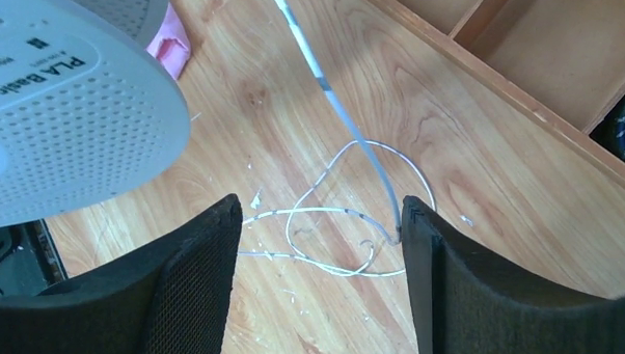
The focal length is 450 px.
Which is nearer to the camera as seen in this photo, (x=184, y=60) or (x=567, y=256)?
(x=567, y=256)

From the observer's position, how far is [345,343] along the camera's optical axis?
324 mm

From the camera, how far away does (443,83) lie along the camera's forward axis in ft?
0.940

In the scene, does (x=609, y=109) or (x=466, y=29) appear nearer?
(x=609, y=109)

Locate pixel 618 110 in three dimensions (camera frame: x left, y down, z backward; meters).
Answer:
(-0.149, -0.032, -0.205)

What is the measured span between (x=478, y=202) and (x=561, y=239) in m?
0.052

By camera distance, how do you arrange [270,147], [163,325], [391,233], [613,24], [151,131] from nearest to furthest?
[163,325]
[151,131]
[613,24]
[391,233]
[270,147]

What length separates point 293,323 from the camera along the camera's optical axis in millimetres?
343

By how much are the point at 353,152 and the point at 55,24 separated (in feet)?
0.783

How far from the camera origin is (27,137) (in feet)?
0.432

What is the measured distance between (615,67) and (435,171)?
12.0 cm

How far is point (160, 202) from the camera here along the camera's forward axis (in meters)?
0.402

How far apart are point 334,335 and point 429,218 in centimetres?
23.4

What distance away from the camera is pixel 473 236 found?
281 millimetres

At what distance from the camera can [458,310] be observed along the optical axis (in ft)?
0.231

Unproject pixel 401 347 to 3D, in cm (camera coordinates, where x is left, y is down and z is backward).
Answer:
(-6.1, 11.4, -30.5)

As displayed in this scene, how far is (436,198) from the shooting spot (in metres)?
0.291

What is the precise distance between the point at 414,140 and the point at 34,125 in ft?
0.736

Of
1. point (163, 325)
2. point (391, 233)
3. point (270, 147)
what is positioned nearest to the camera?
point (163, 325)

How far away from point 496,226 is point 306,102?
15.9 cm

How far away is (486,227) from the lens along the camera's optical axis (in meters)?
0.277

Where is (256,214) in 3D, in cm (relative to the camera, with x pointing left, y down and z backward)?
(4.2, 2.9, -35.6)

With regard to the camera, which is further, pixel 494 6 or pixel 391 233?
pixel 391 233
